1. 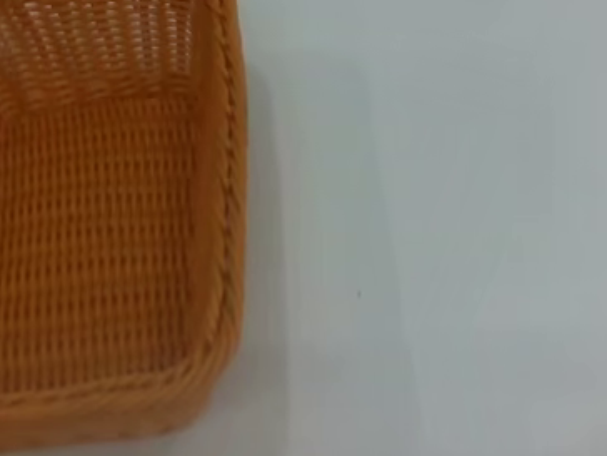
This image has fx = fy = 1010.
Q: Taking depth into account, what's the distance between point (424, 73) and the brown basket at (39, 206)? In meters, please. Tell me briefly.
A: Just about 0.212 m.
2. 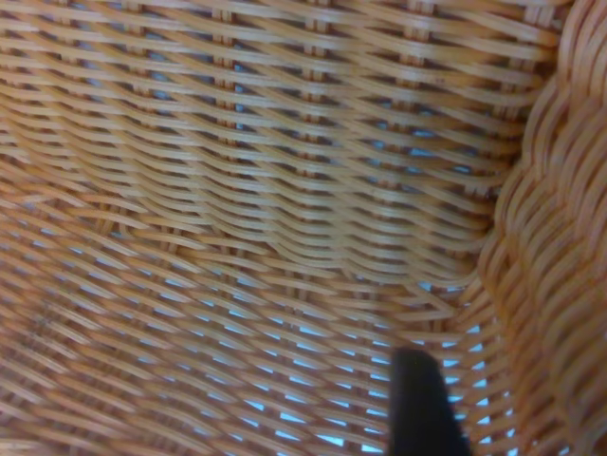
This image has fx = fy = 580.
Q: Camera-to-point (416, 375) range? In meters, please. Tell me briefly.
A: 0.109 m from the camera.
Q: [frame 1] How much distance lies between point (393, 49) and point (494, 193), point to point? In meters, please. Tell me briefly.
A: About 0.114 m.
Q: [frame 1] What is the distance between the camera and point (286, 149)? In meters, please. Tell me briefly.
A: Maybe 0.516 m.
